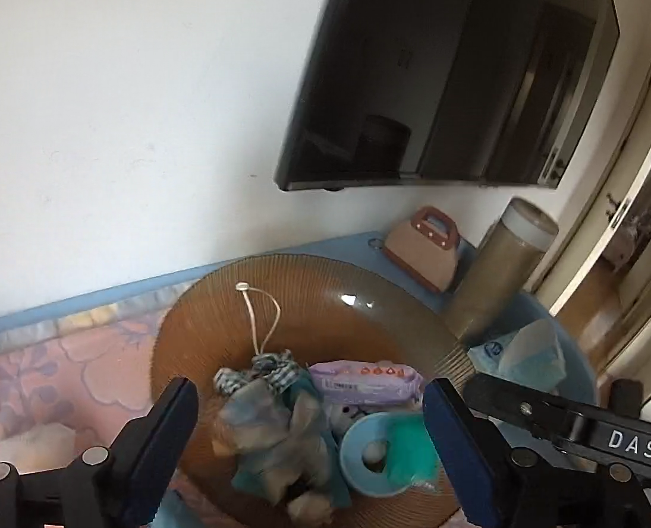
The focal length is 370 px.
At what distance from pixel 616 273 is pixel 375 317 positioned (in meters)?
4.850

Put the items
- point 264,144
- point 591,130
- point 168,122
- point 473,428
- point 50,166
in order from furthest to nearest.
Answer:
point 591,130
point 264,144
point 168,122
point 50,166
point 473,428

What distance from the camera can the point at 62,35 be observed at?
175mm

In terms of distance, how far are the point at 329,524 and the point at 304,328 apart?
0.199m

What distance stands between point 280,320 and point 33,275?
0.255 m

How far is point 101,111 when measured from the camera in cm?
23.8

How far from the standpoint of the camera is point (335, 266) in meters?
0.361

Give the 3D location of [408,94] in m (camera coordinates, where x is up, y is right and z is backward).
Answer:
(0.155, 0.077, -0.304)

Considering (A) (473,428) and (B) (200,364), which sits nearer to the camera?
(A) (473,428)

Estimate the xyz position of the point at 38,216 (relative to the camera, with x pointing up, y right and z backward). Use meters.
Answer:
(0.046, -0.250, -0.247)

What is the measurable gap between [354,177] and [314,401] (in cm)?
20.0

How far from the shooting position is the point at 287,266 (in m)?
0.344

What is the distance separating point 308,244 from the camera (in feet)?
1.736

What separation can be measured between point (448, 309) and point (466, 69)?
0.973 feet

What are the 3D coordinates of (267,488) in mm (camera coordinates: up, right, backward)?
(-141, -35, -197)

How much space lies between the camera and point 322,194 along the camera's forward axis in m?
0.477

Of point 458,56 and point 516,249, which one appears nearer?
point 458,56

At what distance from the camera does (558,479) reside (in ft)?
0.197

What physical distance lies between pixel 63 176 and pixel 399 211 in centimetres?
52.5

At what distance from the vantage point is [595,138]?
1.506 meters

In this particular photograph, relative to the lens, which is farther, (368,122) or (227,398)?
(368,122)

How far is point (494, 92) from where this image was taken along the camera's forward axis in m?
0.390

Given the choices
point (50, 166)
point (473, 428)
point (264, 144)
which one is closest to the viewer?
point (473, 428)
